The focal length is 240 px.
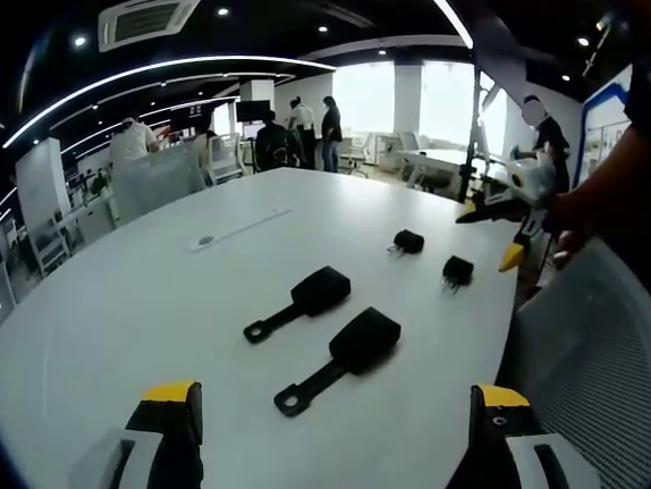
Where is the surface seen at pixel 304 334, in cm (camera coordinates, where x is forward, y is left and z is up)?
(27.2, 2.6, -10.7)

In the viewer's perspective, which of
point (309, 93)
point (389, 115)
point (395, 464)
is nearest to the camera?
point (395, 464)

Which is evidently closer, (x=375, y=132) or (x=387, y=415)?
(x=387, y=415)

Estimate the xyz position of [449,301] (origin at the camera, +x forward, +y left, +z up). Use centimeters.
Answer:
(30.9, -18.0, -7.9)

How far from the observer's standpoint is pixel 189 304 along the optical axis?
0.320 metres

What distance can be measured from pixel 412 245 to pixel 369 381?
0.281 meters

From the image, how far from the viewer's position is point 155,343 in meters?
0.250

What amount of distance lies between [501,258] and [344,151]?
4.301m

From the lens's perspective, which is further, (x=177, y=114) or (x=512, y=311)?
(x=177, y=114)

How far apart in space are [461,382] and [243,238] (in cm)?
47.1

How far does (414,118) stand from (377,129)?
0.842 meters

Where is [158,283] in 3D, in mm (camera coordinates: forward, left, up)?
(367, 314, -63)

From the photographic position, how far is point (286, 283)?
0.361 m

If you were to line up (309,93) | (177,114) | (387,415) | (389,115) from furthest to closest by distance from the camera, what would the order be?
(309,93) > (389,115) > (177,114) > (387,415)

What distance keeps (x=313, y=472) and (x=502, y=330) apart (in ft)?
0.958

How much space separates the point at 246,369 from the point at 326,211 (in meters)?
0.452

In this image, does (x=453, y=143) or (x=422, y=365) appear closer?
(x=422, y=365)

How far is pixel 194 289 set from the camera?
0.351 metres

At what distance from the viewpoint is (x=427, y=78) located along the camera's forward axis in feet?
11.280

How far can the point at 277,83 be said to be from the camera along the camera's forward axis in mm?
5491

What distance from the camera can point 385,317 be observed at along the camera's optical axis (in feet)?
0.827

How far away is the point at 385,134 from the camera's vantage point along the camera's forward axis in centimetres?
425.3

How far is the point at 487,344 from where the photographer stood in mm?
234
